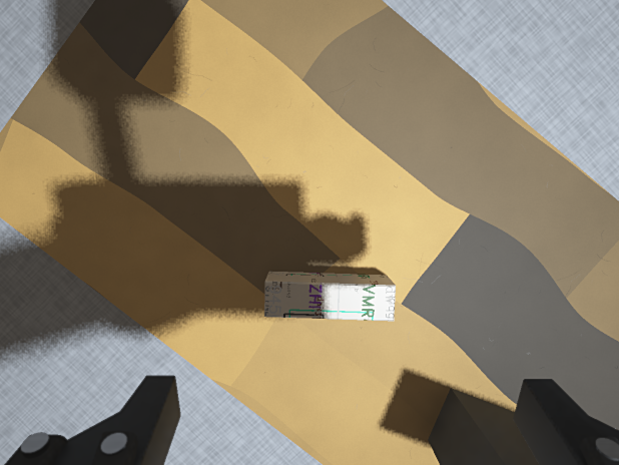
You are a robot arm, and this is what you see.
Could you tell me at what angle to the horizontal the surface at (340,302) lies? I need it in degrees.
0 deg
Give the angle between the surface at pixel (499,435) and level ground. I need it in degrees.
90 deg
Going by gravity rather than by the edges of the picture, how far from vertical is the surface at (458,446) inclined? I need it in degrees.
0 deg
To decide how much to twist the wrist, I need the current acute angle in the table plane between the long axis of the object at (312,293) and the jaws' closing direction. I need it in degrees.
1 deg
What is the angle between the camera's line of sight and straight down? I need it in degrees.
7 deg
